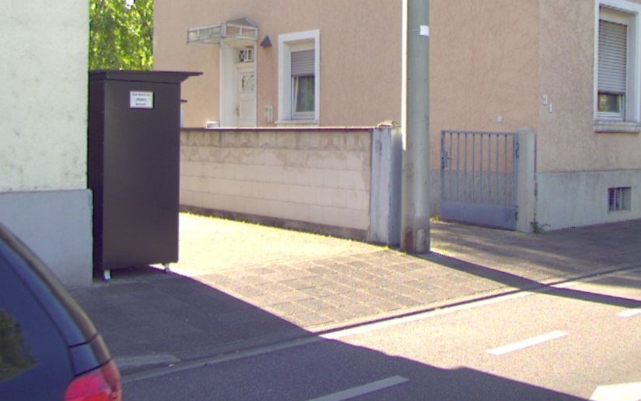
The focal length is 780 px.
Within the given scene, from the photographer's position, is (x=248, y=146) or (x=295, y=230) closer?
(x=295, y=230)

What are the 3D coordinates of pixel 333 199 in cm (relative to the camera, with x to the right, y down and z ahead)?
(17, -2, 1076)

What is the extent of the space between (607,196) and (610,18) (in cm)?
307

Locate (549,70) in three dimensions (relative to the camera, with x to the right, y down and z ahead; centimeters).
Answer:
(362, -199, 1236)

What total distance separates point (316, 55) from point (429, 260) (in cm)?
767

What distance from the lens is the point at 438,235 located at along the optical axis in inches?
433

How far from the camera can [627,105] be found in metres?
14.6

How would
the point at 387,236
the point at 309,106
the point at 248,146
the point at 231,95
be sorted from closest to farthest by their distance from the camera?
1. the point at 387,236
2. the point at 248,146
3. the point at 309,106
4. the point at 231,95

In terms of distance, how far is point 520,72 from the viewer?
41.0 feet

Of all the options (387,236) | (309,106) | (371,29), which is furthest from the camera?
(309,106)

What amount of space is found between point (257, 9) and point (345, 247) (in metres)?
9.23

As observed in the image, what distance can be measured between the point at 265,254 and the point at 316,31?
7901mm

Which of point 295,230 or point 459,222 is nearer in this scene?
point 295,230

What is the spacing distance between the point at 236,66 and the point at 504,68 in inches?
301

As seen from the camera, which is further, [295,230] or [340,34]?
[340,34]

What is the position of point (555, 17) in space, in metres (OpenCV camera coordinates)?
(3.72, -2.79, 12.35)

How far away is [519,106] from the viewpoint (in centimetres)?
1255

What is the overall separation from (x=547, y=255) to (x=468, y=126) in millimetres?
3495

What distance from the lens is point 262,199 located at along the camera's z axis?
39.1 feet

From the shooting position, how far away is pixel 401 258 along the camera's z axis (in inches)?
364

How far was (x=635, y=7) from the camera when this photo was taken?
14167 millimetres

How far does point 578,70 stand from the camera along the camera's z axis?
12932 millimetres

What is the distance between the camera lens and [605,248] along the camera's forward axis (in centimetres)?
1094
